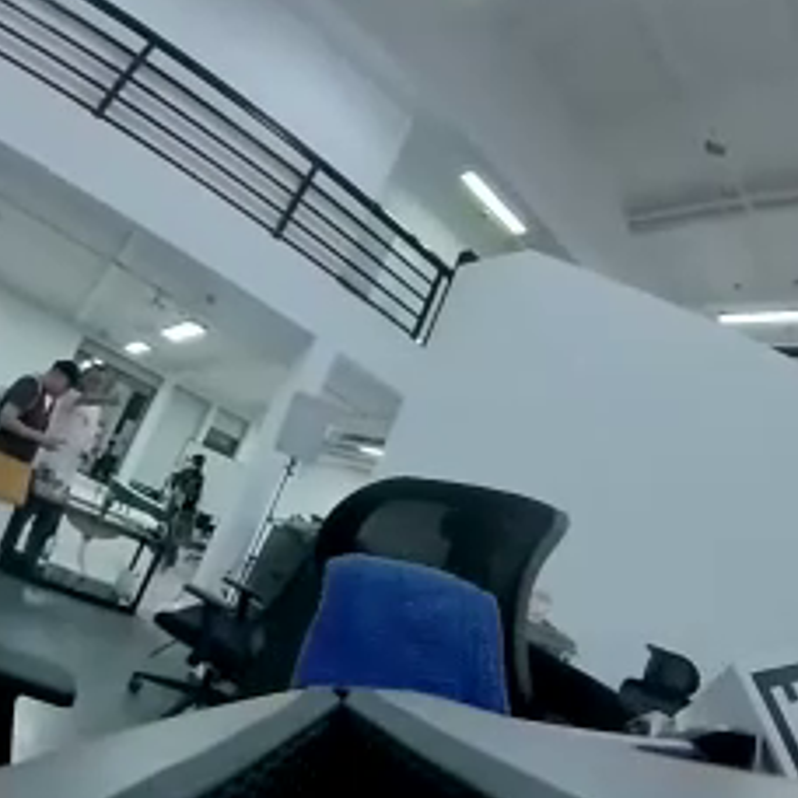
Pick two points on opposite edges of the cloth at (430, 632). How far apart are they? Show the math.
Physical size ≈ 8.3 cm
Edge pixels: (312, 618), (503, 642)
Size in pixels = sqrt((503 - 312)^2 + (642 - 618)^2) = 193 px
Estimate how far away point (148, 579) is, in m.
3.45
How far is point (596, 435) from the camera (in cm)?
285.5
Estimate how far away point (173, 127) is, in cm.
335.2
